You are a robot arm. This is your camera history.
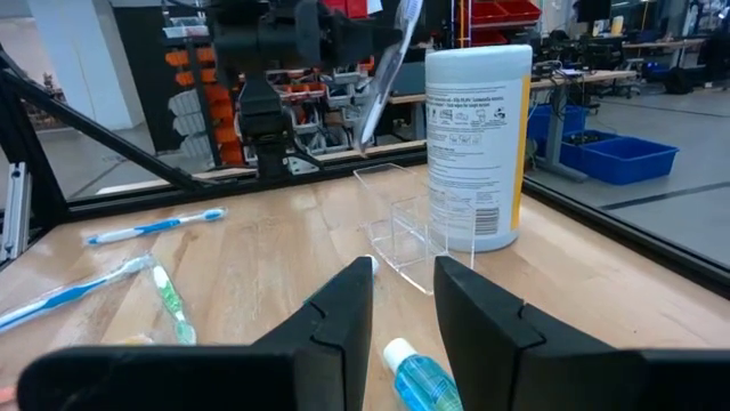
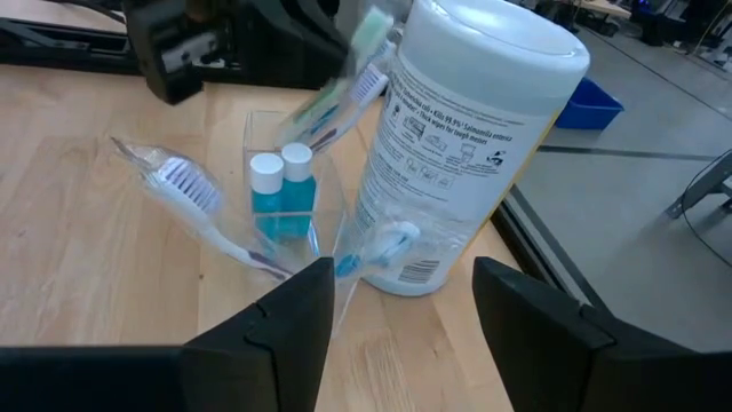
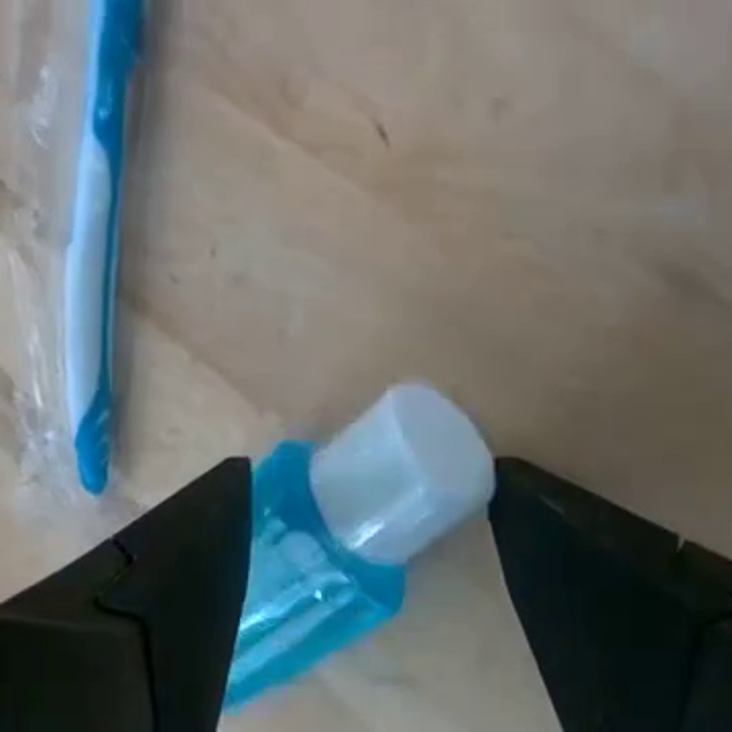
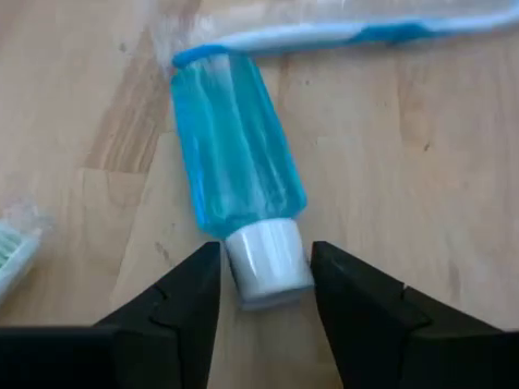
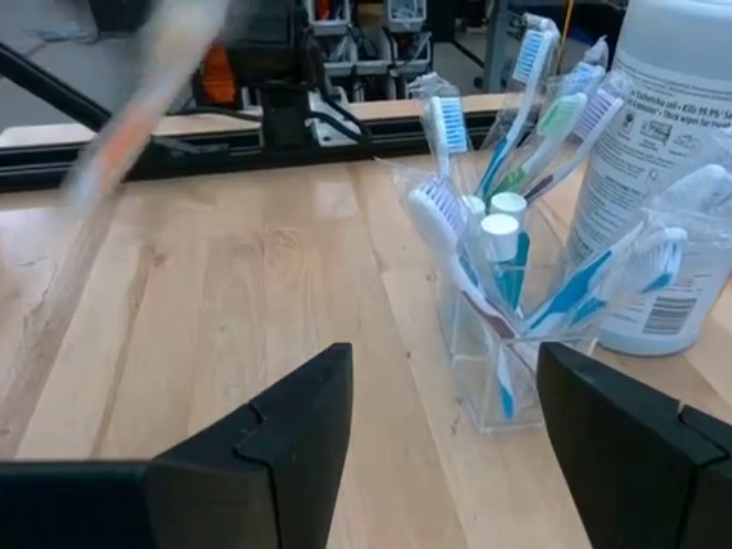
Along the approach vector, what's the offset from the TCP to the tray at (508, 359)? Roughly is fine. approx. 13 centimeters
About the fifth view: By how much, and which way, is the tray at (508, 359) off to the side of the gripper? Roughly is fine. right by 5 centimeters
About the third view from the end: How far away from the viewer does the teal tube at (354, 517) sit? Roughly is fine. approx. 10 centimeters
